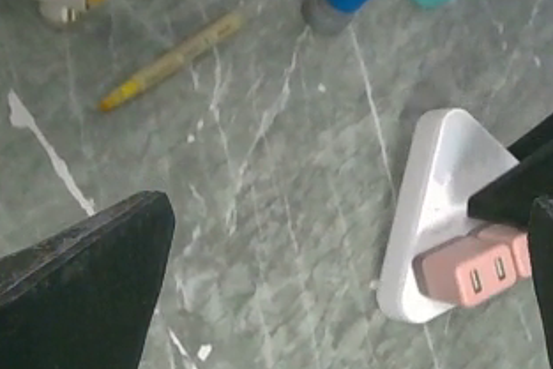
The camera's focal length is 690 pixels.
In which direction, leftward or rightward from the camera, would a sideways sweep of the white triangular socket seen at (456, 159) bring it into contact with the yellow marker seen at (225, 27)? Answer: leftward
If a robot used the yellow marker seen at (225, 27)'s position as its estimate of where the white triangular socket seen at (456, 159) is, which way would that estimate be off in the image, right or left? Answer: left
Which of the white triangular socket seen at (456, 159) or the pink plug seen at (465, 271) has the larger y coordinate if y increases upward in the image? Answer: the white triangular socket
